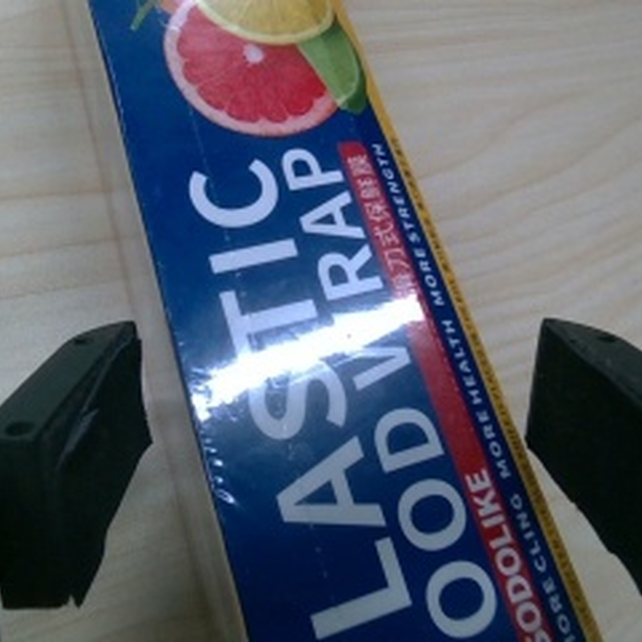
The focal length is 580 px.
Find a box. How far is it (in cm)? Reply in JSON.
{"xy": [391, 541], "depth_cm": 7.8}
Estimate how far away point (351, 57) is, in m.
0.11
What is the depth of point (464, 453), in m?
0.08
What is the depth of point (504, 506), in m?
0.08
